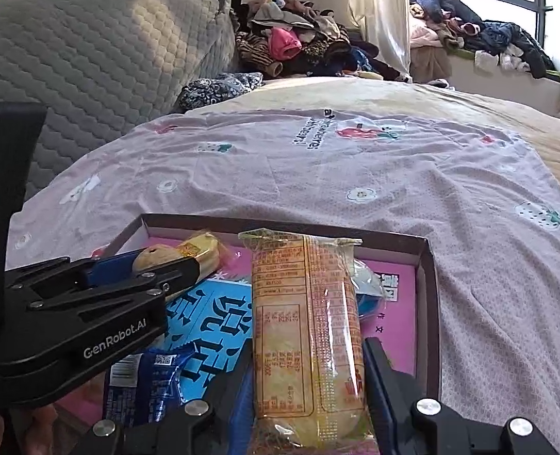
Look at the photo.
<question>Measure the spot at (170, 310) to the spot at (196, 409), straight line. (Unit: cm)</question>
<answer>19.9</answer>
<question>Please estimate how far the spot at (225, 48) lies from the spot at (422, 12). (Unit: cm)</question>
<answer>173.2</answer>
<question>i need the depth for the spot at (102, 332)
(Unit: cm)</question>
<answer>9.8</answer>
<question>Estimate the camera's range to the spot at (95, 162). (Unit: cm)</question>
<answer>59.7</answer>
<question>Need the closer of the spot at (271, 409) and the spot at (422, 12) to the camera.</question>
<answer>spot at (271, 409)</answer>
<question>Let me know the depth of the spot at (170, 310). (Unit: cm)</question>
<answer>25.7</answer>
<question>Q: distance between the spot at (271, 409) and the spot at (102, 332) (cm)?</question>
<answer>6.7</answer>
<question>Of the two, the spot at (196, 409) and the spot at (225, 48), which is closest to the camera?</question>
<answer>spot at (196, 409)</answer>
